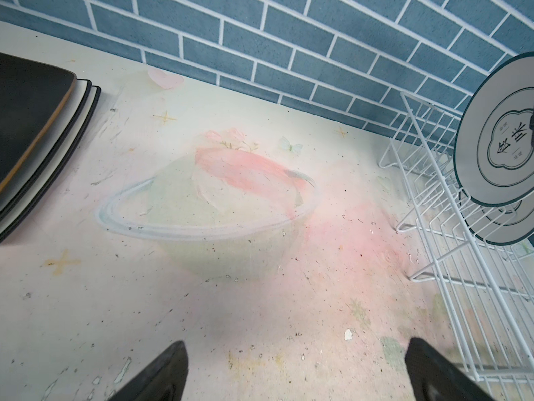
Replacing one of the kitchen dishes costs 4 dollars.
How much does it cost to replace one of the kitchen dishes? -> 4 dollars
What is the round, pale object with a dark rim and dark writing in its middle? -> It is a plate.
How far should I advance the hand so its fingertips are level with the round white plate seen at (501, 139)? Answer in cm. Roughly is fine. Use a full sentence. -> The gripper's remaining advance to be level with the round white plate seen at (501, 139) is 24 cm.
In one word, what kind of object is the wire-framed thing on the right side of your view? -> Rack
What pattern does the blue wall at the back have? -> It has a brick-style tile pattern with white lines between the tiles.
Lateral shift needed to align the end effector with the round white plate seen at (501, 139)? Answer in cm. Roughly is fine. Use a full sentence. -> To line the gripper up with the round white plate seen at (501, 139), it needs to move 27 cm to the right.
